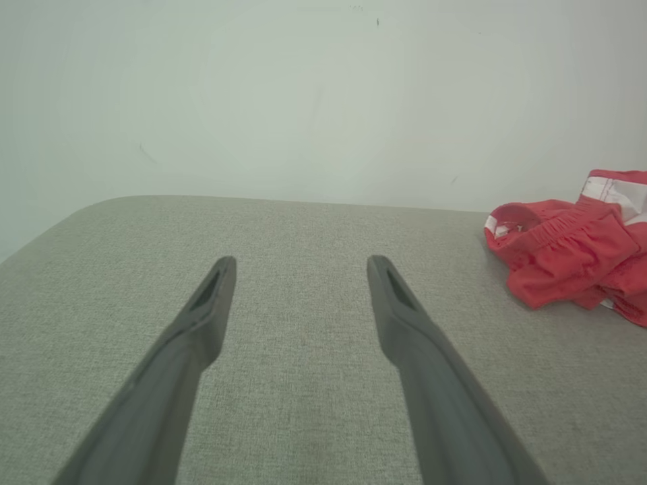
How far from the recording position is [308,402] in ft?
0.661

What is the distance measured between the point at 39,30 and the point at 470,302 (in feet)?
2.502

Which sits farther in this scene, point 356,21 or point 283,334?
point 356,21

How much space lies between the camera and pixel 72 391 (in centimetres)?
19.1

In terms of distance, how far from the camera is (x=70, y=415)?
179 mm

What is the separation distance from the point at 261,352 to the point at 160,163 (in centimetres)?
52.4

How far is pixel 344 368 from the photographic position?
0.224 meters

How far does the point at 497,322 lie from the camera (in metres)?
0.271

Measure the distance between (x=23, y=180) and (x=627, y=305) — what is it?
94.7cm

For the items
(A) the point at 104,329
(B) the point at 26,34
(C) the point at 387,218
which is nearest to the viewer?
(A) the point at 104,329

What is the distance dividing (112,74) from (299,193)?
1.279ft

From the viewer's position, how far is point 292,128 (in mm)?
598

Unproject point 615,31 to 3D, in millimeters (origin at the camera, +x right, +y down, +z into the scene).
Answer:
(476, -345, 551)

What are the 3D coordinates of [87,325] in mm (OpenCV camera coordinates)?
(-184, 65, 237)

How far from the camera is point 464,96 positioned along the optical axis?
1.931 feet

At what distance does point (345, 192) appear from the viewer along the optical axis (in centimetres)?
65.4

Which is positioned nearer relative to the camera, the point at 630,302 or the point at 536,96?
the point at 630,302

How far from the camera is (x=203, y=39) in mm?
530

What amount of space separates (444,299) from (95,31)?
26.28 inches

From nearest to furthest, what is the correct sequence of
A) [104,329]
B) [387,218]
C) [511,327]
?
[104,329], [511,327], [387,218]

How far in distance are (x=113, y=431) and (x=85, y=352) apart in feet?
0.710

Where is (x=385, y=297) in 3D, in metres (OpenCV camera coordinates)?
(0.017, 0.015, 0.092)

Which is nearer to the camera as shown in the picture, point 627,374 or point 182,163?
point 627,374
